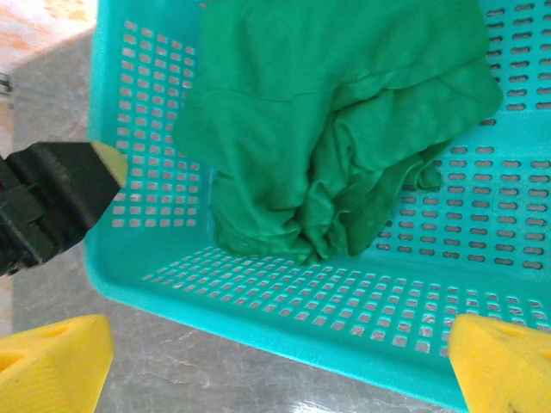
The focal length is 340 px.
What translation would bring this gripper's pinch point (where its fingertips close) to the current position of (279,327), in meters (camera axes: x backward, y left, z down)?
(-0.076, 0.000, 0.027)

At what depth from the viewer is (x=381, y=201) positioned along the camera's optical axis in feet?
0.755

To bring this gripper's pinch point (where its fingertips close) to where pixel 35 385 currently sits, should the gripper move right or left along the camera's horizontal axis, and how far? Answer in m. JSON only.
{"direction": "left", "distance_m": 0.048}

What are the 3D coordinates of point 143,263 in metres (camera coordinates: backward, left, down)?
(-0.247, 0.100, 0.044)

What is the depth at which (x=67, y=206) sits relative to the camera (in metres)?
0.205

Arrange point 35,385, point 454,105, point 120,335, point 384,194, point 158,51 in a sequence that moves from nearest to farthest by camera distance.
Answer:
1. point 35,385
2. point 454,105
3. point 384,194
4. point 158,51
5. point 120,335

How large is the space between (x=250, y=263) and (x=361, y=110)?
131mm

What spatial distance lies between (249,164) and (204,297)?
3.53 inches

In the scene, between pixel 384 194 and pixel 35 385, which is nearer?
pixel 35 385

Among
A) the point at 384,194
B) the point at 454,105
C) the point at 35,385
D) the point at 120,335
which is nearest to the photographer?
the point at 35,385

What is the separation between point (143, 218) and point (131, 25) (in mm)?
139

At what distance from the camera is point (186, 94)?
0.272 m

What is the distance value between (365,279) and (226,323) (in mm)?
93

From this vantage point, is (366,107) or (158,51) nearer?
(366,107)

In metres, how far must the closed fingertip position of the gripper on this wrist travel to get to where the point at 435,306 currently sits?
0.123

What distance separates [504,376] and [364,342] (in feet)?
0.289

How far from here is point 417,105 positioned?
0.205 metres

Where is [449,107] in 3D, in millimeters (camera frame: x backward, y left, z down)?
(-203, -104, -58)

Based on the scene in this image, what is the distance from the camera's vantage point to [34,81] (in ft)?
1.638

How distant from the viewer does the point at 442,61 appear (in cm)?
19.5

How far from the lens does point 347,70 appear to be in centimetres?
20.1

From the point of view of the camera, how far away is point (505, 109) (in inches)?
8.30

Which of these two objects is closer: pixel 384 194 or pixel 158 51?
pixel 384 194

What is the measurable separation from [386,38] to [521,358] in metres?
0.182

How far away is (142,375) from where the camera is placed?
378 millimetres

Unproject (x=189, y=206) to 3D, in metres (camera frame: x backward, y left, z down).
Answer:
(-0.298, 0.079, 0.002)

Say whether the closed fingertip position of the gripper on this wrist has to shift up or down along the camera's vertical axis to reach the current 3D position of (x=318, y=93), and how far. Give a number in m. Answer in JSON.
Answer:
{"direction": "up", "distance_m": 0.102}
